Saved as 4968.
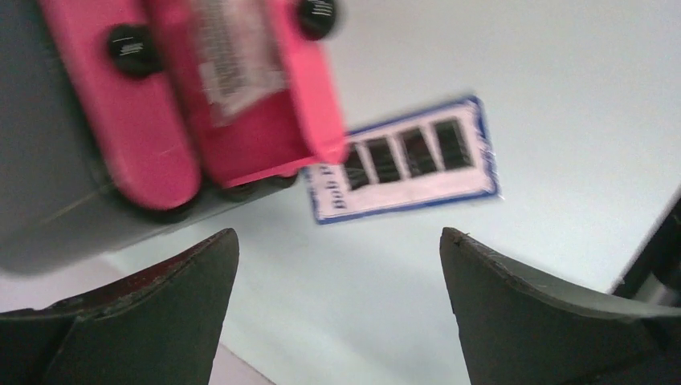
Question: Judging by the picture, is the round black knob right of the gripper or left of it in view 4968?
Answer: Left.

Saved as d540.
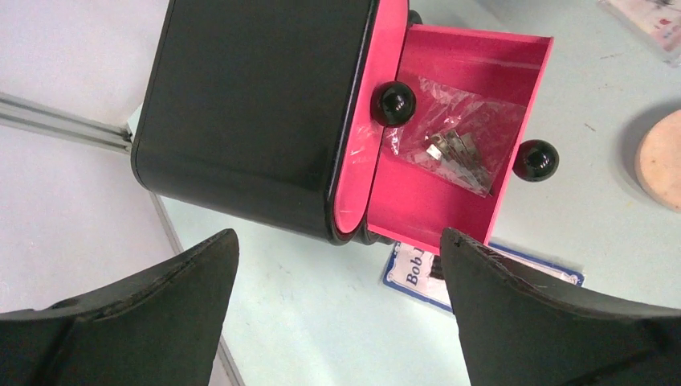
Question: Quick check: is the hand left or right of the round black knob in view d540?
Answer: Left.

